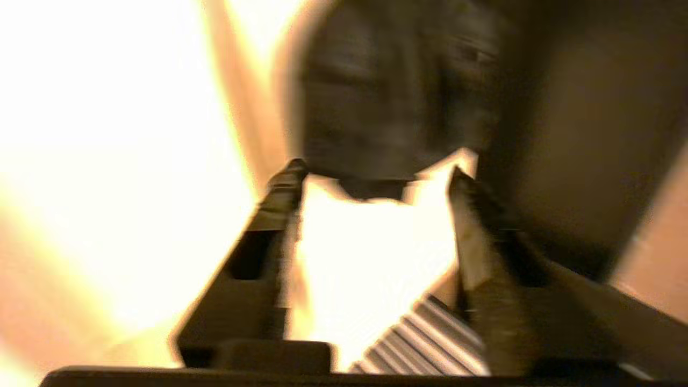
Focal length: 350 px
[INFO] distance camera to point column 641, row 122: 36.7 centimeters
